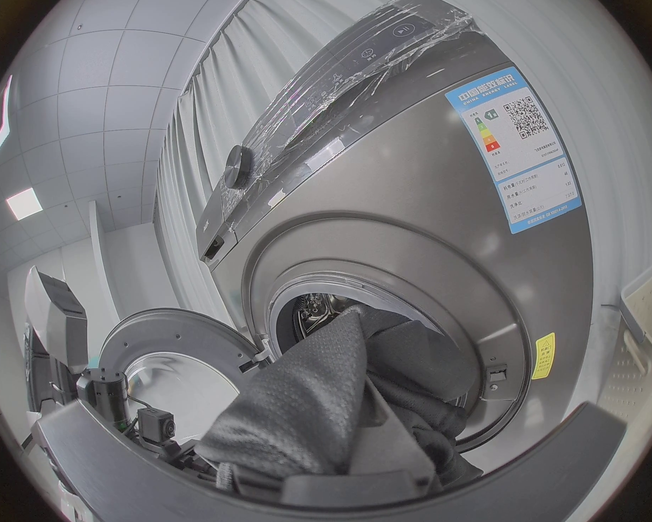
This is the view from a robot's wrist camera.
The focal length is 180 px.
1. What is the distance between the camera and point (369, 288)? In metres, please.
approximately 0.178 metres
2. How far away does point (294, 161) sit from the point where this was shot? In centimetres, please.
approximately 17.1 centimetres
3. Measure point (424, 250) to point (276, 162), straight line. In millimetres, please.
approximately 169 millimetres
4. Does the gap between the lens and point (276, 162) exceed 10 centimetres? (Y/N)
Y
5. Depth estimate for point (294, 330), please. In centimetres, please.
approximately 36.6 centimetres
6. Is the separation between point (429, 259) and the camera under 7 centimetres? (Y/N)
N
